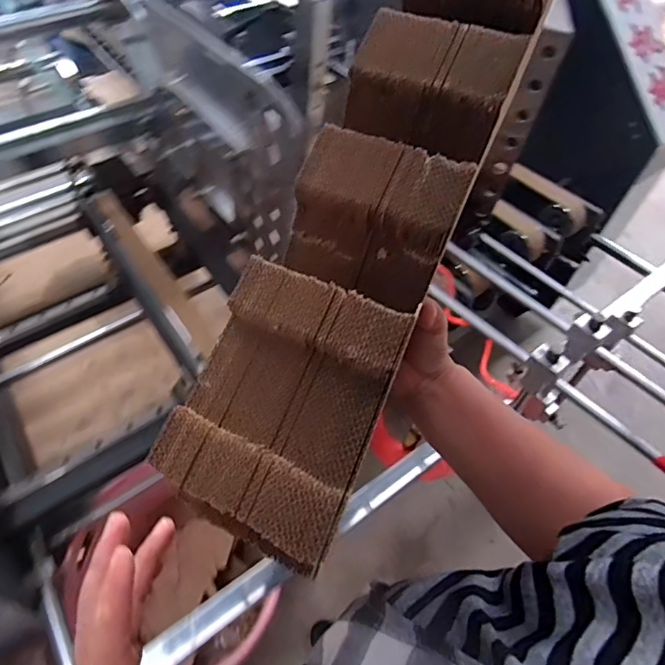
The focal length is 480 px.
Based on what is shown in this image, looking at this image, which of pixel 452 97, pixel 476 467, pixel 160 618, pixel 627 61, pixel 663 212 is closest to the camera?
pixel 452 97

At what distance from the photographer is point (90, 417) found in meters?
1.715

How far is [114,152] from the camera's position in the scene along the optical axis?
117.6 cm

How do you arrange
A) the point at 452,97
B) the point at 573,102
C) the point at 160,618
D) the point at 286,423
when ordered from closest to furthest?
the point at 286,423, the point at 452,97, the point at 160,618, the point at 573,102

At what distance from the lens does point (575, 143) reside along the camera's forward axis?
56.27 inches

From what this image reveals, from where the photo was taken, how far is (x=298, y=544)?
205 millimetres

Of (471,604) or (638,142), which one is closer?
(471,604)

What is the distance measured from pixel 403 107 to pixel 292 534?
0.236 metres

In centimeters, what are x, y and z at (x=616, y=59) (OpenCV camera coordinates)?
(68.3, -66.8, 122.4)

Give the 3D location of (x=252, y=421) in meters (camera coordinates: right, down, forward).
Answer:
(-0.040, 0.042, 0.232)

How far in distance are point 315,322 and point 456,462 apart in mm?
262

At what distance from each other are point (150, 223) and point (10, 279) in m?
1.162

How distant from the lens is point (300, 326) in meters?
0.233

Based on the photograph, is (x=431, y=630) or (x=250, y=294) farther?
(x=431, y=630)

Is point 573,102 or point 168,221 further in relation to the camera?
point 573,102

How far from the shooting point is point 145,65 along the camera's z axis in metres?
0.923

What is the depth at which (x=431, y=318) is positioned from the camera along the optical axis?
0.374 meters

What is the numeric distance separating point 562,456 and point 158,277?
2.584 ft

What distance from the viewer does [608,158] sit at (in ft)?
4.516

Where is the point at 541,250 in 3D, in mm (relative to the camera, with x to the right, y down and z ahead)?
(442, -181, 1095)

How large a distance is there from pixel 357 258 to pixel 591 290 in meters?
2.059

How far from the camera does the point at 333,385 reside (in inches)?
9.25

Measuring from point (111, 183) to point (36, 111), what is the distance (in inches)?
36.98
